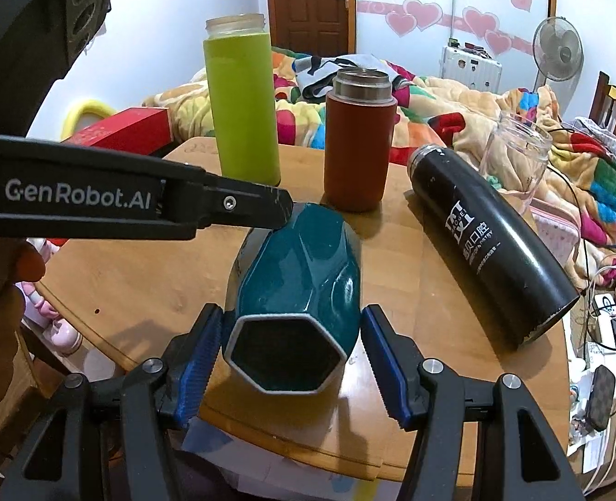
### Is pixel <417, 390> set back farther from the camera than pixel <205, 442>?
No

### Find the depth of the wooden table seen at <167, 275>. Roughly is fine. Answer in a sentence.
The wooden table seen at <167, 275> appears at a camera distance of 22 cm.

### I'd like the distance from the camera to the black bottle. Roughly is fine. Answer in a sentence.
From the viewpoint of this photo, the black bottle is 18 cm away.

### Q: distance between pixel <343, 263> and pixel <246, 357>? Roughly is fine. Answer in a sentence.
The distance of pixel <343, 263> from pixel <246, 357> is about 5 cm.

